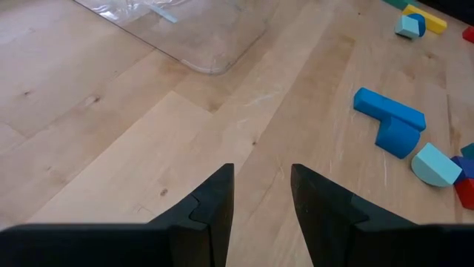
the blue block seen at (372, 104) side-to-side offset relative to the gripper:
133 mm right
the teal block seen at (438, 171) side-to-side offset relative to the gripper:
171 mm right
the blue block seen at (372, 104) distance from lens:
255 mm
remaining stroke from fingertips to the teal block seen at (438, 171):
96 mm
